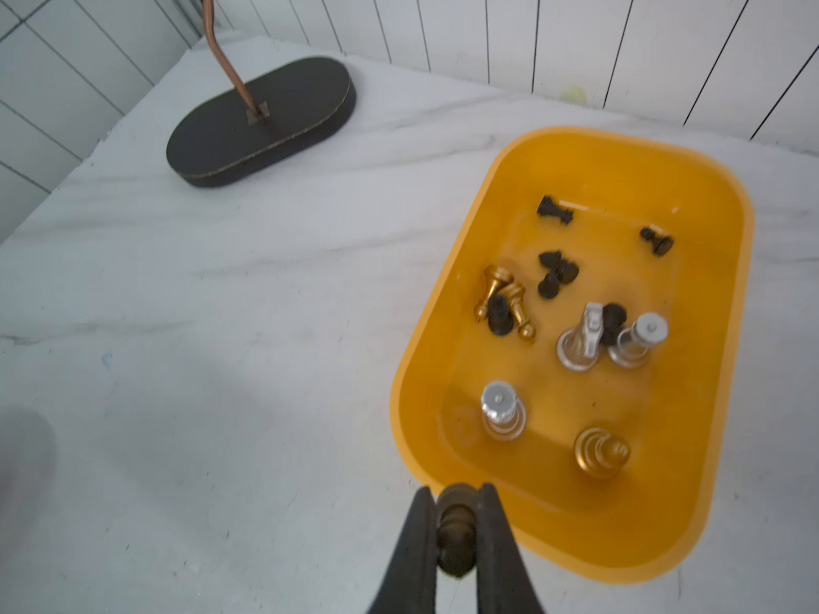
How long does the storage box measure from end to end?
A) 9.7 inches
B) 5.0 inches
A
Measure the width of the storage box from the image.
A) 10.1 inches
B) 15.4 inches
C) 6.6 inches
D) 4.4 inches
C
